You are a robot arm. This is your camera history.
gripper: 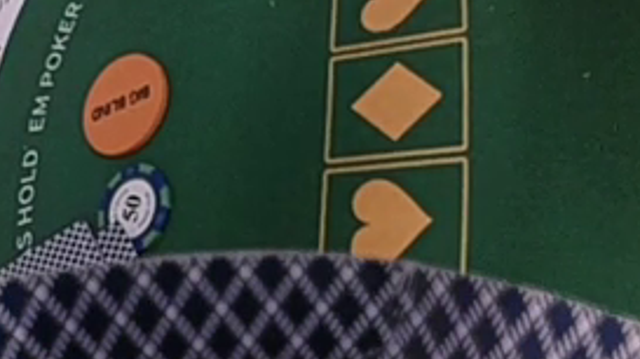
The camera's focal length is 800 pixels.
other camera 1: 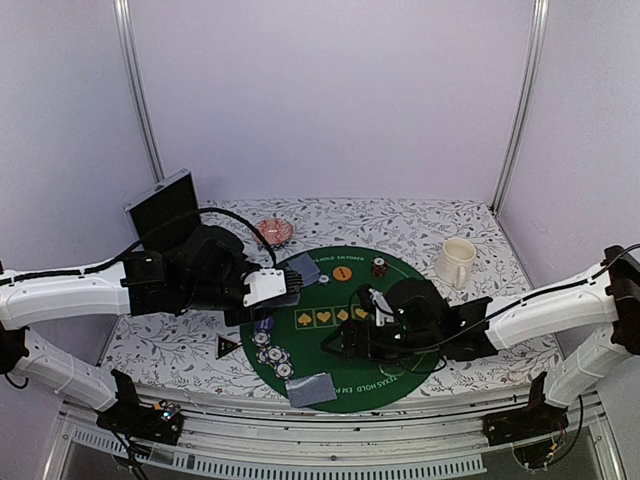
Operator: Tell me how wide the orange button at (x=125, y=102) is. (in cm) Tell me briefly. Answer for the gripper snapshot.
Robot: About 5 centimetres across.
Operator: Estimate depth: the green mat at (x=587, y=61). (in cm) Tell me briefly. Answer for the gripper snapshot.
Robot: Somewhere near 25 centimetres.
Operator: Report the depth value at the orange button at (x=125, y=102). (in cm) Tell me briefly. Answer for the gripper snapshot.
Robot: That's 35 centimetres.
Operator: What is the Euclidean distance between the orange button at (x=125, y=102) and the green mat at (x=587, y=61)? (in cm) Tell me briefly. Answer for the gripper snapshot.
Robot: Somewhere around 20 centimetres.
